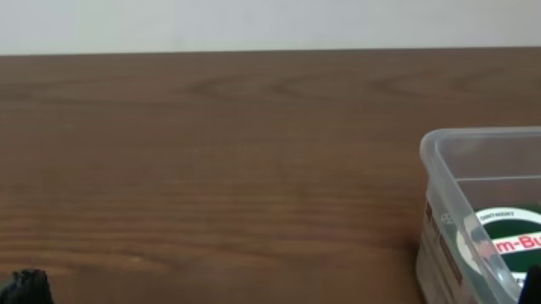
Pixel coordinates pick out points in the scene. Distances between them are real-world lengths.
**Question:** What distance separates the point at column 170, row 15 from the point at column 411, row 250?
**Answer:** approx. 39.0 centimetres

**Question:** What distance separates the point at column 156, row 126 from the point at column 432, row 158?
**Answer:** approx. 28.3 centimetres

**Question:** What distance separates the point at column 502, row 120 from the point at column 0, row 251?
**Answer:** approx. 44.2 centimetres

